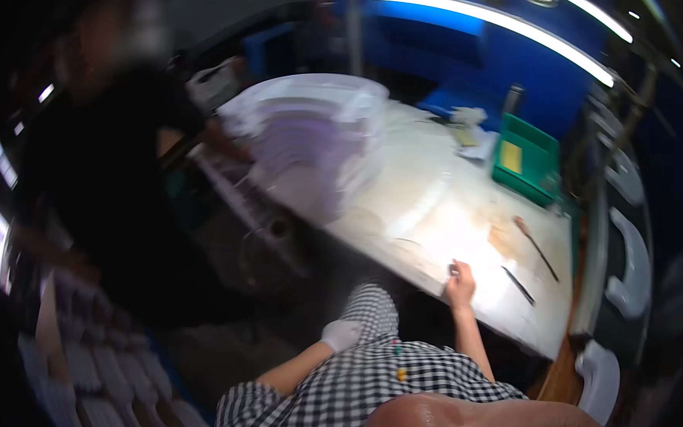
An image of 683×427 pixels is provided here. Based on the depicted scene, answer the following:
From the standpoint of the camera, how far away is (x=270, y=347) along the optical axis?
3.917ft

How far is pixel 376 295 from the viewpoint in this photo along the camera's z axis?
0.619 metres

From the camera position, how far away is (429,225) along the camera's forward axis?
629 millimetres

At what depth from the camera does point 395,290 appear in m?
1.709

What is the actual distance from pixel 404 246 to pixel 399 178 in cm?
22.4

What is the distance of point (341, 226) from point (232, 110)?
41.9 cm

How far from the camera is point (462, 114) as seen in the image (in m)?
0.892

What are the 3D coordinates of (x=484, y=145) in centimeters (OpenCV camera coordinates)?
(53.9, -26.1, 75.6)

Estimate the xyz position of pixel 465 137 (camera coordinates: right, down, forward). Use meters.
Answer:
(0.461, -0.287, 0.776)

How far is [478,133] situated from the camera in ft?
2.587

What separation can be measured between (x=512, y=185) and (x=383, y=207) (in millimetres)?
484

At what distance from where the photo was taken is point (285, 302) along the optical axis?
4.305ft

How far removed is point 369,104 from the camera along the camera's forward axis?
491mm

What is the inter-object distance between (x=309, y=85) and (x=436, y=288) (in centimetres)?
63.4

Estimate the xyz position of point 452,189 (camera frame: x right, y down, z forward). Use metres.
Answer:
(0.352, -0.076, 0.692)

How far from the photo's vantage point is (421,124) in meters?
0.864

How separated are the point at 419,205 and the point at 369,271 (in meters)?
0.953

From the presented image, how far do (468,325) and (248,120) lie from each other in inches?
27.09
